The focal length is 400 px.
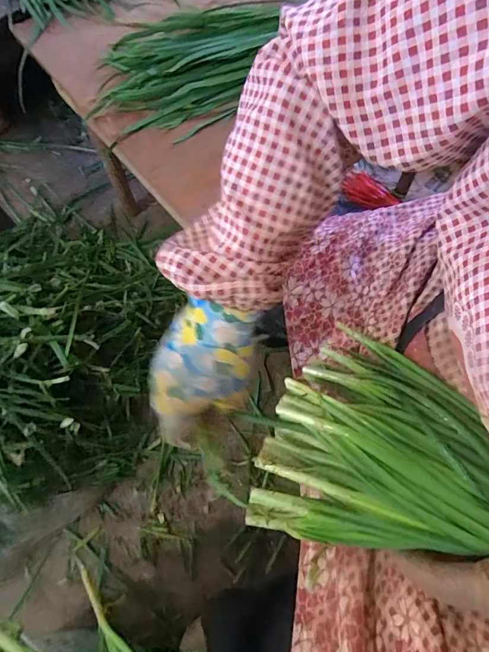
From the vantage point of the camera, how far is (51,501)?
24.88 inches

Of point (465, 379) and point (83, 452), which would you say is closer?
point (465, 379)

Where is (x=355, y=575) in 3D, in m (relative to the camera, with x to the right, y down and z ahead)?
(0.080, 0.172, 0.301)

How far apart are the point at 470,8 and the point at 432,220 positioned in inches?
9.36

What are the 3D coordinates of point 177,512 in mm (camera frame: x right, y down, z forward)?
(-102, 287, 688)

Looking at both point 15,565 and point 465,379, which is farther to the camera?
point 15,565

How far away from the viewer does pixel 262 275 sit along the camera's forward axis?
27.6 centimetres

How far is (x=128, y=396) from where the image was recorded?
0.717 m

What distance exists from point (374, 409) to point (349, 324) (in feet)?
0.424

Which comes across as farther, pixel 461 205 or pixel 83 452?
pixel 83 452

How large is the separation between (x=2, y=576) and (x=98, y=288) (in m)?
0.434

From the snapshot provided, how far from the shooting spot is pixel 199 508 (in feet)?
2.270

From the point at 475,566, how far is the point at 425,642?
0.191ft

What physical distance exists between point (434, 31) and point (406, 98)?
35 millimetres

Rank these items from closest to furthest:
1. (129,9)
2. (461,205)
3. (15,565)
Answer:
(461,205)
(129,9)
(15,565)

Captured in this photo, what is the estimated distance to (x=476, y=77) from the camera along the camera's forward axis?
167mm

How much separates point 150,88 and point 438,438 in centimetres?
48.6

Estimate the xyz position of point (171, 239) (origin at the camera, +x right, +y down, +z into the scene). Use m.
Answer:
(-0.059, -0.074, 0.332)

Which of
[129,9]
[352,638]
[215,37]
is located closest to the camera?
[352,638]

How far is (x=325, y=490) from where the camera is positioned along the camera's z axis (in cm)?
29.5

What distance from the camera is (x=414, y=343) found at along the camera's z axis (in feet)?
1.069

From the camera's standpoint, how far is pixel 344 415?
28.8 centimetres

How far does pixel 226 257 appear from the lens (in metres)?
0.275
